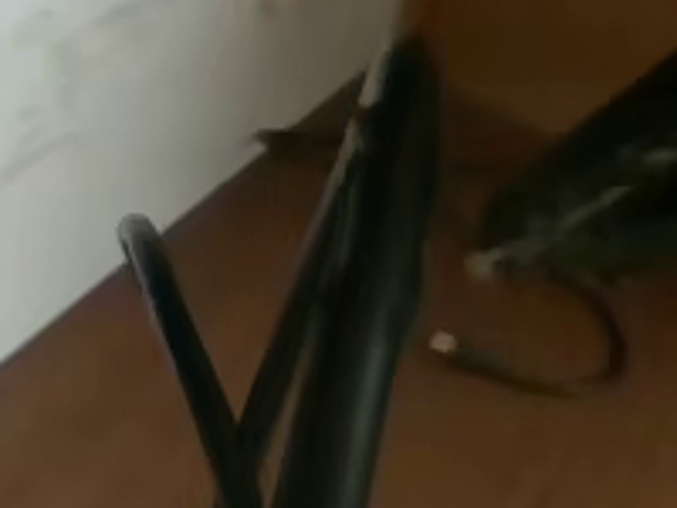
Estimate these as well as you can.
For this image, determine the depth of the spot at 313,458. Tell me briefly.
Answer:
The distance between the lens and the spot at 313,458 is 2.9 in.
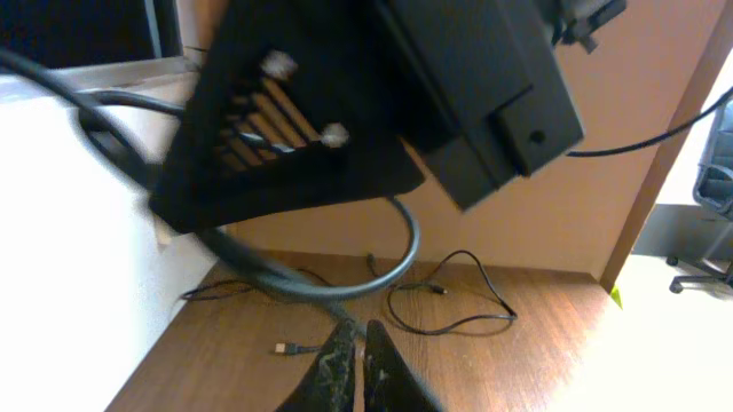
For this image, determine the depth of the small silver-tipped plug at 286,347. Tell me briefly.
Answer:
The distance between the lens and the small silver-tipped plug at 286,347 is 22.6 in.
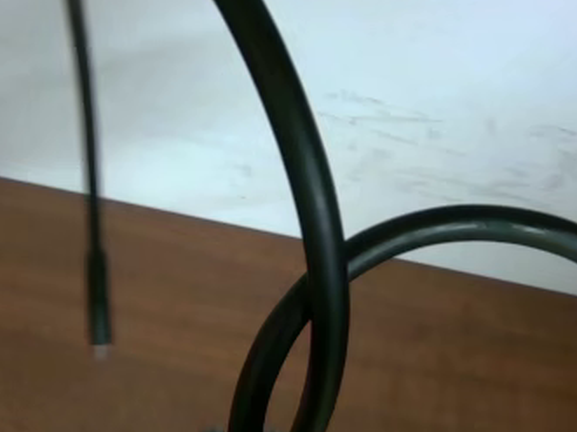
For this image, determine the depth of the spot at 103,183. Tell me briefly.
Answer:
The distance between the lens and the spot at 103,183 is 21.4 in.
